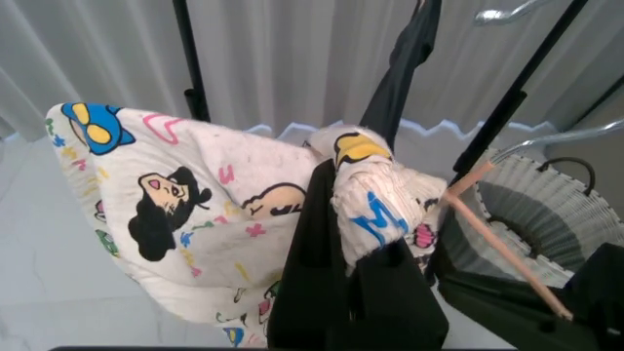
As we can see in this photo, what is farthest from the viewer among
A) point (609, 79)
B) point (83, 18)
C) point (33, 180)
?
point (609, 79)

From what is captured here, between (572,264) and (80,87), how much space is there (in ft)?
6.132

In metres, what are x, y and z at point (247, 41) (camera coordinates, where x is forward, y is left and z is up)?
(1.197, 0.240, 0.521)

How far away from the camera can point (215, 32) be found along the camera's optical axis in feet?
3.781

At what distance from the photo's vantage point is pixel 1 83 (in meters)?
1.172

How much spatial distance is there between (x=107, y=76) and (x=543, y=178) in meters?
1.633

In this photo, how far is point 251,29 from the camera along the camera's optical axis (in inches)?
45.67

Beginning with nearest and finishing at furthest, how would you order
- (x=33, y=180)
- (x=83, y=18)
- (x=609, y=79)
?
(x=83, y=18)
(x=33, y=180)
(x=609, y=79)

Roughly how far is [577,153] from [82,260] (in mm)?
2192

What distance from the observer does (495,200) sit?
115.3 cm

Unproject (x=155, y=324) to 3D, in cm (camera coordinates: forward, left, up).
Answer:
(103.7, 51.2, -48.5)

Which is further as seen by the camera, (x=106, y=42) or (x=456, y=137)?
(x=456, y=137)

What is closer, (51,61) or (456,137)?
(51,61)

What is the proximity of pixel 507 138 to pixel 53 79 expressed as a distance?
2153 mm

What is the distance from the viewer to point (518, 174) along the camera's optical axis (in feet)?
3.411

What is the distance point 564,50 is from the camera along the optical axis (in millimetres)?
1362

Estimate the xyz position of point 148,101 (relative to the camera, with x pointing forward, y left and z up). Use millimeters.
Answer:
(1368, 705, 333)

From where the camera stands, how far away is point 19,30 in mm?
1046

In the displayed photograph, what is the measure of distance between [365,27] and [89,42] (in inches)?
39.97

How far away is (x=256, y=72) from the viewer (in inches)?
51.71

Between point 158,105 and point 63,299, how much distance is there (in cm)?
82.1

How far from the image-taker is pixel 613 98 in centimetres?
138.2

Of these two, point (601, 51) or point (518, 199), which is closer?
point (518, 199)
